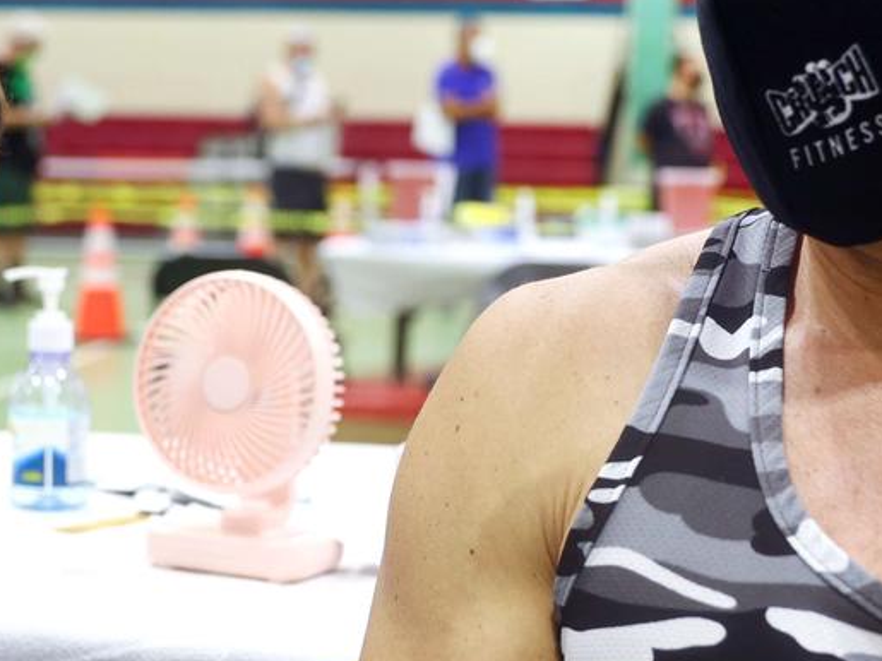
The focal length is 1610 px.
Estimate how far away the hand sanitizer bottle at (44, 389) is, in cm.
262.9
